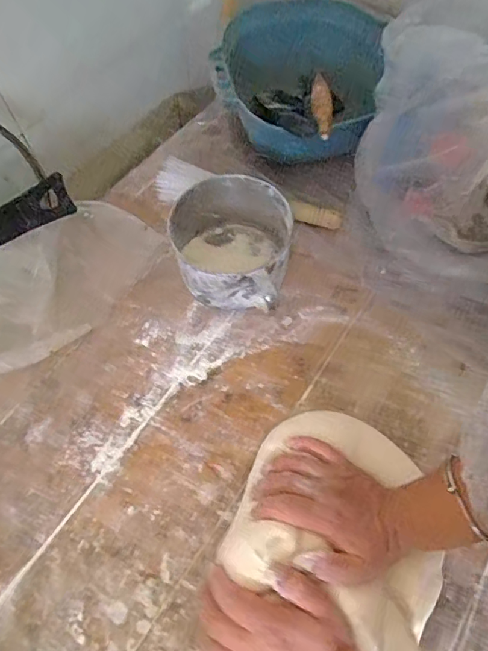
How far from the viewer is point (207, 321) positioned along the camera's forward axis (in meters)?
0.59

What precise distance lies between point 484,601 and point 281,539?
24.8 cm

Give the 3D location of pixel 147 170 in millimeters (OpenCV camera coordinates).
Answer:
(-141, -228, 686)

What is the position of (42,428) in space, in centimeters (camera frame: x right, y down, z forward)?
(-23.4, 11.9, 53.5)

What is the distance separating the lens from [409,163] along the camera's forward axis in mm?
464

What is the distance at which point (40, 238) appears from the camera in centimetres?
57.6

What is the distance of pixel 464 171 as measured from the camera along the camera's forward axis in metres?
0.42

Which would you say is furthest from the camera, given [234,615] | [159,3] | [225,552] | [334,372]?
[159,3]

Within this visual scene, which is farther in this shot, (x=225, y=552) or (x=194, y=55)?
(x=194, y=55)

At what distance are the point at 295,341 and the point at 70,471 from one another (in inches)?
11.93

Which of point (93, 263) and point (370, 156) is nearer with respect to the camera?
point (370, 156)

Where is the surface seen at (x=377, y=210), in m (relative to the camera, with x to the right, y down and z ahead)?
(0.160, -0.138, 0.556)

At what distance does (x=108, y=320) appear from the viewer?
1.937 feet

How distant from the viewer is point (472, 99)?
413 mm

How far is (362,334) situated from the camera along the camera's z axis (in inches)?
23.15

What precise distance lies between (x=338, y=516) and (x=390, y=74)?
424 millimetres

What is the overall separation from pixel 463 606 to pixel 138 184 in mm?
656

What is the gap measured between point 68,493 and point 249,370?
0.798 feet

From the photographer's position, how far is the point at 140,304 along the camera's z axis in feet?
1.98

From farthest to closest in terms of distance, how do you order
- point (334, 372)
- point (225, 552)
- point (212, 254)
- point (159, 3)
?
point (159, 3) → point (212, 254) → point (334, 372) → point (225, 552)

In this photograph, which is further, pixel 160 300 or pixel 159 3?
pixel 159 3

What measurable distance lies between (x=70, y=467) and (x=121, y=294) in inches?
8.78

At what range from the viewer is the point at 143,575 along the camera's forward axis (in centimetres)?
46.9
